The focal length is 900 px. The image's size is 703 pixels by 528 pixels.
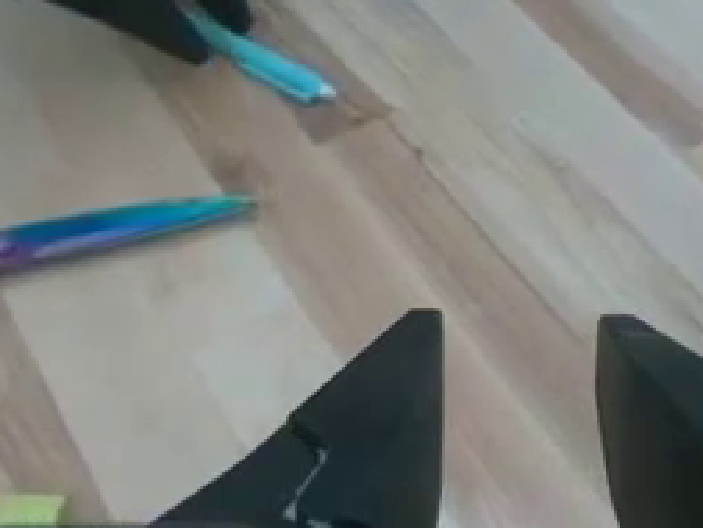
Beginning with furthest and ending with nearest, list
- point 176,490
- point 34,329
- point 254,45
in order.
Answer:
point 254,45 → point 34,329 → point 176,490

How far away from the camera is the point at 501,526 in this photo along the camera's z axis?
0.958 ft

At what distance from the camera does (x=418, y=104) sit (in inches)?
15.45

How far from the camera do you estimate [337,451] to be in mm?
71

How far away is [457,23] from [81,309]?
0.709 feet

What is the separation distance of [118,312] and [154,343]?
0.02 m

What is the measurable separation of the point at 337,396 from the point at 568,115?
33.5 cm

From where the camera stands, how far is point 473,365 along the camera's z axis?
12.71 inches

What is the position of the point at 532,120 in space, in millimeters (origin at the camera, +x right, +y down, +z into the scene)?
(80, -63, 390)

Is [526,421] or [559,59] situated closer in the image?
[526,421]

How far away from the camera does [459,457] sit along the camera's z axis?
0.997 ft

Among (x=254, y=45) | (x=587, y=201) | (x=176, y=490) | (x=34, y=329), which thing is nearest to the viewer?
(x=176, y=490)

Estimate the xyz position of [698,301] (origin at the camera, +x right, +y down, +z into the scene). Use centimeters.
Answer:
(13.5, 1.5, 34.1)

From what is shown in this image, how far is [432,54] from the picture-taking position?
0.41m

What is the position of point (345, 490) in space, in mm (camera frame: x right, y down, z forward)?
(0, 16, 65)

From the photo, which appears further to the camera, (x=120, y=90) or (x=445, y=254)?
(x=120, y=90)

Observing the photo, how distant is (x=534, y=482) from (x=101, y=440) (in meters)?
0.14

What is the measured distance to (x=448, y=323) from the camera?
33.2 cm

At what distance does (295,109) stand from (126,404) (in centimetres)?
14.5

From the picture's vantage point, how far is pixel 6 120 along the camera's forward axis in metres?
0.38

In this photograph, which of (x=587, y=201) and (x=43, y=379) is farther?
(x=587, y=201)

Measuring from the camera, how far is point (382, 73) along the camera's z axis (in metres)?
0.40

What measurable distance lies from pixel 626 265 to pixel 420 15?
0.529ft
